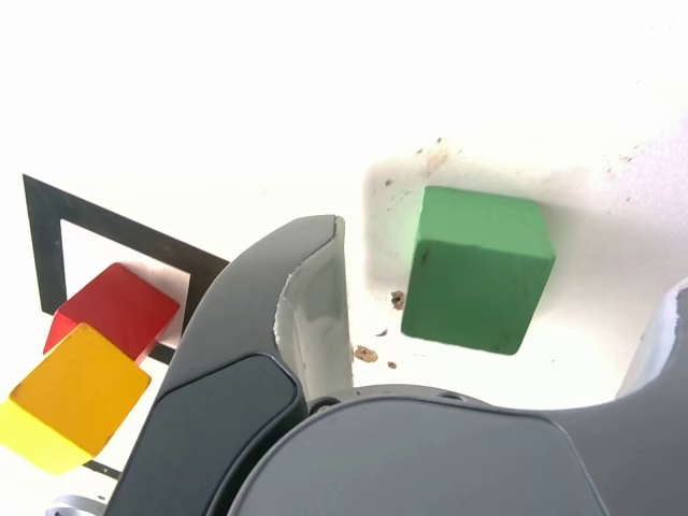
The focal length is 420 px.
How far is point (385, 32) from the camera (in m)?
0.13
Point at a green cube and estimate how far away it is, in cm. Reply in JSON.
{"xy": [478, 269], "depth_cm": 12.6}
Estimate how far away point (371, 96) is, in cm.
14.3
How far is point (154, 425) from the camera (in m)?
0.06
